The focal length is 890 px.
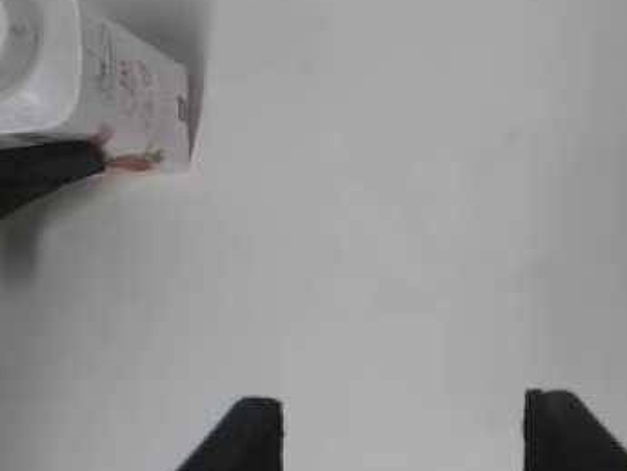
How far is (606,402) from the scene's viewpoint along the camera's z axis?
1.133 feet

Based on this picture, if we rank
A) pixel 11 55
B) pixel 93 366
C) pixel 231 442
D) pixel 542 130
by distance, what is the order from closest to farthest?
pixel 231 442 < pixel 11 55 < pixel 542 130 < pixel 93 366

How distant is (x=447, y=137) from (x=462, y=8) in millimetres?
60

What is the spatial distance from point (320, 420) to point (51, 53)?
0.179 meters

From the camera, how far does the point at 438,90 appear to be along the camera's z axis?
393 millimetres

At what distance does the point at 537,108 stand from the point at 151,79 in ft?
0.536

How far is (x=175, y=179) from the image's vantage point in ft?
1.399

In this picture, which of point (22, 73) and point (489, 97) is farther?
point (489, 97)

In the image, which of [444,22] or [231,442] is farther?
[444,22]

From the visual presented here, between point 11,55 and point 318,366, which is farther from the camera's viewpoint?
point 318,366

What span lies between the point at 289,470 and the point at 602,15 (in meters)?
0.237

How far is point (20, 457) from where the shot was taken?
16.69 inches

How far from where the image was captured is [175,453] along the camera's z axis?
401 mm

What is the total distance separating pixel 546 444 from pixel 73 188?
1.229ft

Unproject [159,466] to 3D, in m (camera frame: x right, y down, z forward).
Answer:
(-0.068, 0.102, 0.402)

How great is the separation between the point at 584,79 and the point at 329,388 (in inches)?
6.75

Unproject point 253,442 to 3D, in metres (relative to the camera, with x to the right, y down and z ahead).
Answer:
(-0.007, 0.024, 0.102)

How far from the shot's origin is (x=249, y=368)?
397 millimetres

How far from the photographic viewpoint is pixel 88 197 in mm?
440

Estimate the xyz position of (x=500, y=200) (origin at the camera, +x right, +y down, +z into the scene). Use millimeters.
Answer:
(80, -15, 374)

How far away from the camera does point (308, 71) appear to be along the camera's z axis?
0.414 meters

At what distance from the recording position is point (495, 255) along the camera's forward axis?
37.1 centimetres

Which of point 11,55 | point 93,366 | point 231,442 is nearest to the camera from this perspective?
point 231,442
